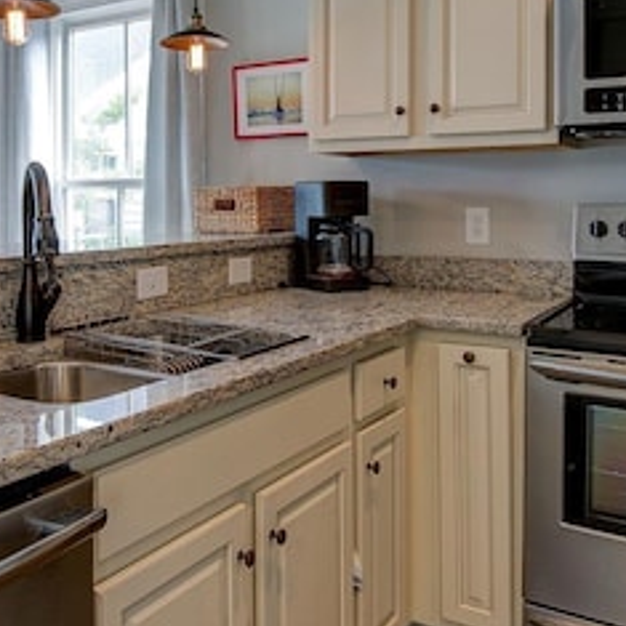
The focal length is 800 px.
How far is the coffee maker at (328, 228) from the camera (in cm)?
269.1
